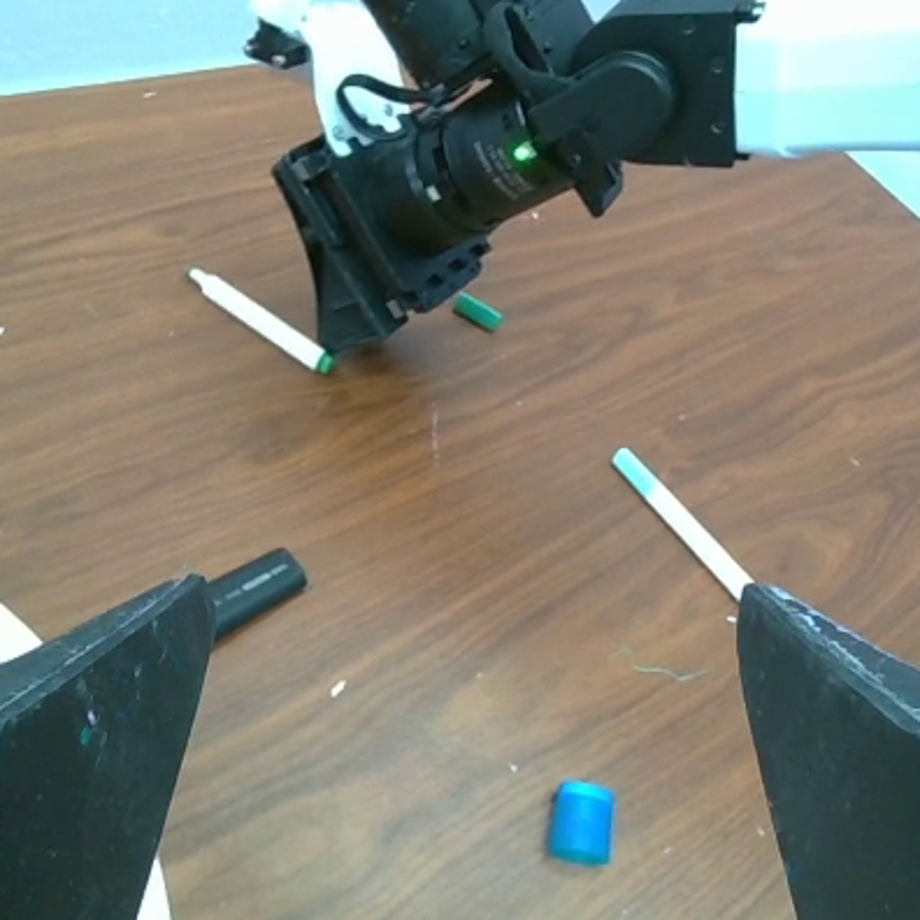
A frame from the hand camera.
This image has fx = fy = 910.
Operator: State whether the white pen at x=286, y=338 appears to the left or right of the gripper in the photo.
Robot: Left.
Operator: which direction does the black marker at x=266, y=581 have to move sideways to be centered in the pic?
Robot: Right.
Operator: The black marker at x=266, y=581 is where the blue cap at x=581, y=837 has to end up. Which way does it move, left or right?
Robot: Left.
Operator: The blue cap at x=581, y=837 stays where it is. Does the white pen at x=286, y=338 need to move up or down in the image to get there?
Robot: Down.
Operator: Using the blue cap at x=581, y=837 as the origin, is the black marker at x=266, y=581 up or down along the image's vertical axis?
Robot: Up.
